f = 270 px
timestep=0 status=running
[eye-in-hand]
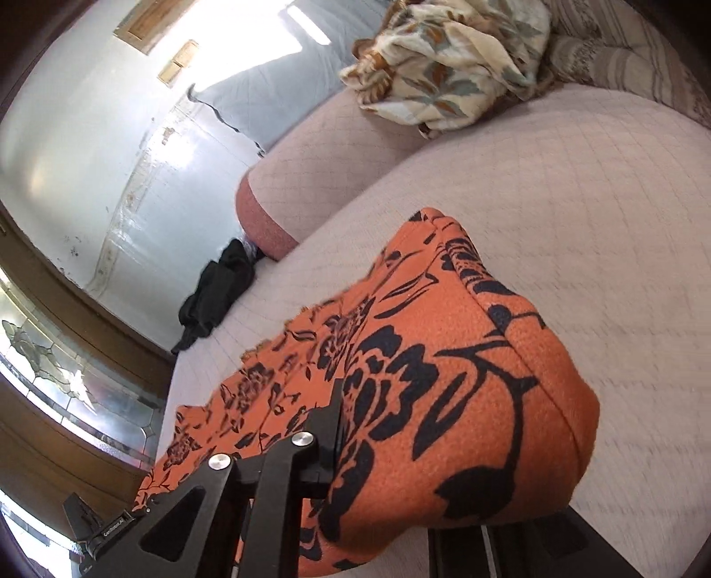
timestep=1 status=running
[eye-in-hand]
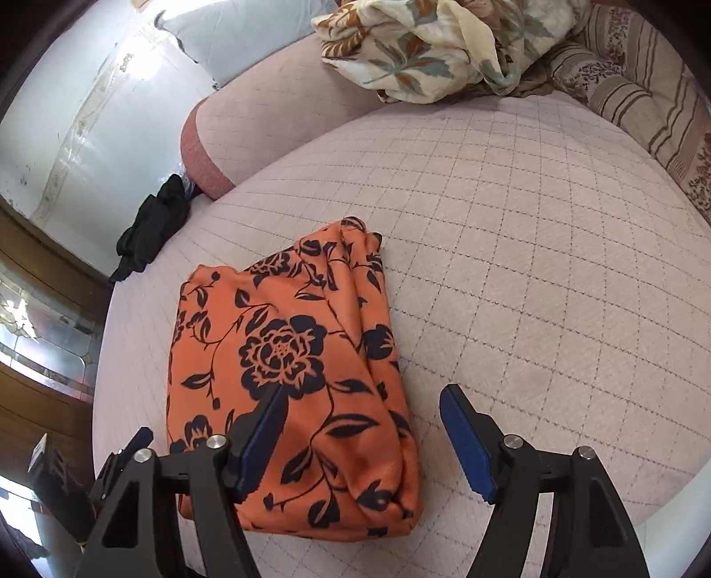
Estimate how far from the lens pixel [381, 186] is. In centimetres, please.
31.8 cm
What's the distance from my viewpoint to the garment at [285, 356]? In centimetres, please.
19.4 cm
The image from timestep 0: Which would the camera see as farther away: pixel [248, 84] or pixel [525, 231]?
Pixel [248, 84]
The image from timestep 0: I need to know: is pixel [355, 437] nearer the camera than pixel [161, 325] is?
Yep
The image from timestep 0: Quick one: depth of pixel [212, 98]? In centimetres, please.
44.5 cm
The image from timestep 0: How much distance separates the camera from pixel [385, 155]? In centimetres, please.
44.0 cm
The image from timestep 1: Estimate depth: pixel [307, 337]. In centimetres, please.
19.2 cm
